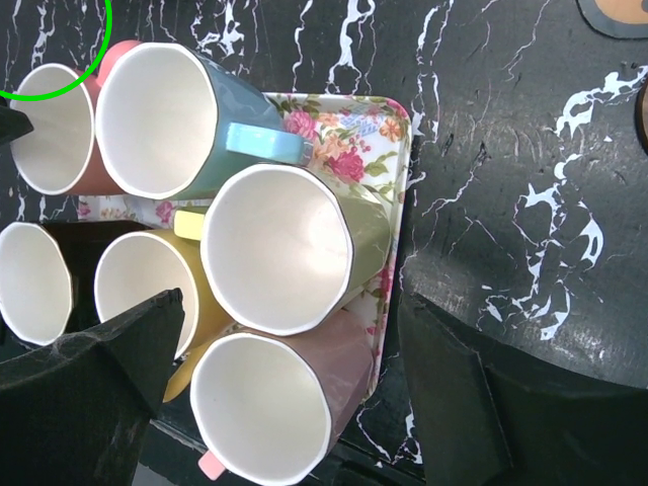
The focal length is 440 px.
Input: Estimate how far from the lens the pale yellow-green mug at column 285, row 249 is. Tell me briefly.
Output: Maybe 0.242 m.
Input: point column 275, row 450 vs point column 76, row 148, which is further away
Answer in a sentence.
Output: It's point column 76, row 148.
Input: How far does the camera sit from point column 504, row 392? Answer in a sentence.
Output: It's about 0.070 m away.
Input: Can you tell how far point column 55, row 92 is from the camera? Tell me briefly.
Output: Roughly 0.277 m.
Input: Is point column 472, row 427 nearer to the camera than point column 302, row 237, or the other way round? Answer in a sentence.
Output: The nearer one is point column 472, row 427.
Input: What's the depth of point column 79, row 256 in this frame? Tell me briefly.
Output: Maybe 0.273 m.
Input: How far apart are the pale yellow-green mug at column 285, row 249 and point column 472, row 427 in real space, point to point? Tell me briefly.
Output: 0.170 m
